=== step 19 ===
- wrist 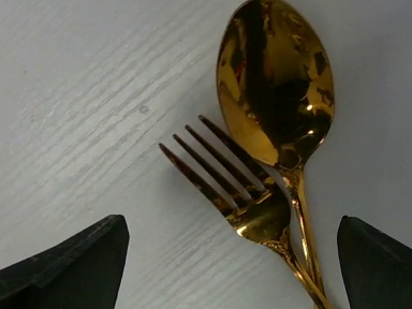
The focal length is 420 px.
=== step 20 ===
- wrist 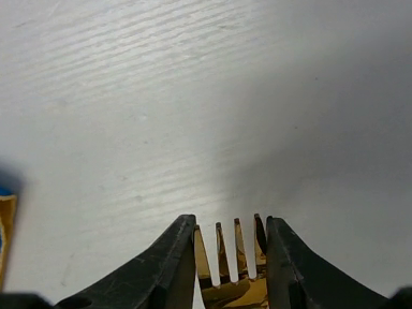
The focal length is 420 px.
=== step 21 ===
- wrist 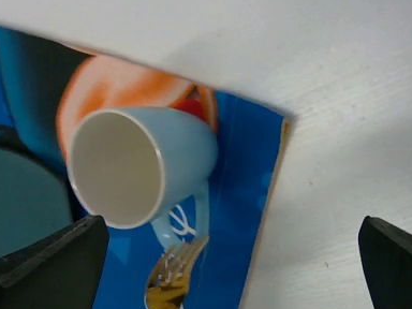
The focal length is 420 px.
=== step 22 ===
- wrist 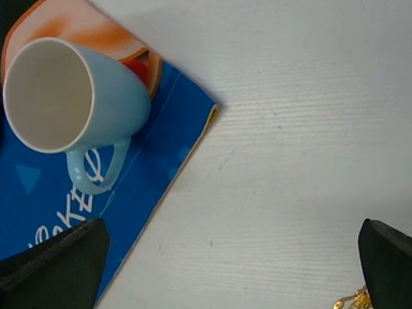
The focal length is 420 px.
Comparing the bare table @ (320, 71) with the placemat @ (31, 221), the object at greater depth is the placemat.
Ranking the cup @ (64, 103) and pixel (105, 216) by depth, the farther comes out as pixel (105, 216).
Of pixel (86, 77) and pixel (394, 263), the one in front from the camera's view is pixel (394, 263).
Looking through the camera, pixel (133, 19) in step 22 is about 0.397 m away.
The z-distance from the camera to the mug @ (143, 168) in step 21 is 0.330 m.
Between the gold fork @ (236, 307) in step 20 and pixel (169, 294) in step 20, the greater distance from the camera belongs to the gold fork @ (236, 307) in step 20.
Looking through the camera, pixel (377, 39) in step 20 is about 0.148 m away.
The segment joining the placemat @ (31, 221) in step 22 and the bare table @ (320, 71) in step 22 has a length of 0.326 m.
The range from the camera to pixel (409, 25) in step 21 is 0.279 m.
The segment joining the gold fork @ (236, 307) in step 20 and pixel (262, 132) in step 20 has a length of 0.067 m.
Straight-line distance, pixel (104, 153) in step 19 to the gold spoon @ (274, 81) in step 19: 0.080 m.
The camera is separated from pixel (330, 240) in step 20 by 0.176 m.
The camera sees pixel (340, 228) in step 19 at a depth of 0.141 m.
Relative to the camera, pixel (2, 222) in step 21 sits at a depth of 0.495 m.
